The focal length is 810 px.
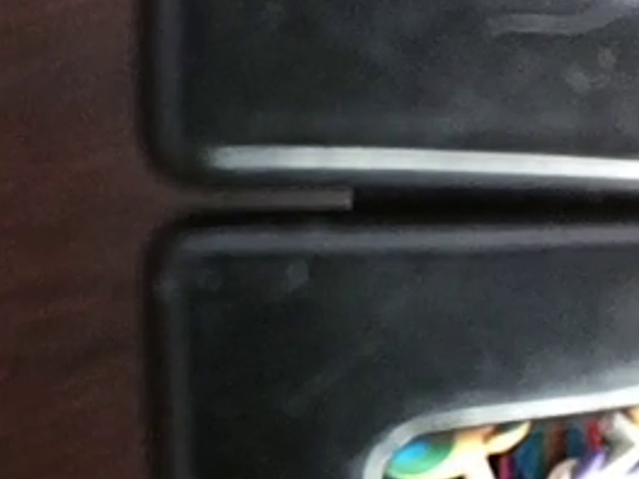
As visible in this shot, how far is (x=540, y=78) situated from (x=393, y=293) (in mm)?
14

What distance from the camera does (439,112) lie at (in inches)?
1.58

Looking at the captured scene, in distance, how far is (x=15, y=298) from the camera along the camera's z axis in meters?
0.118

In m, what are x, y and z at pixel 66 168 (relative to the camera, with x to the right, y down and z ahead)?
(-0.039, -0.011, 0.122)

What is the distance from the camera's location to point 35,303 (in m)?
0.120

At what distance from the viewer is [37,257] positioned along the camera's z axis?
0.120m

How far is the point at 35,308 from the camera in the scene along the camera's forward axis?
0.395ft

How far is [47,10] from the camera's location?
117mm

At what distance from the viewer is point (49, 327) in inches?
4.81

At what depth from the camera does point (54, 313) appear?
4.83 inches

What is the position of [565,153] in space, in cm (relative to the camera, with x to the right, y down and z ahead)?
(1.3, -0.5, 4.3)

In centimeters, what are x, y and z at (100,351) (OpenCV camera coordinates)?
(-3.6, 1.8, 13.0)

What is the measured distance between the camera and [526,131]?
4.2 cm
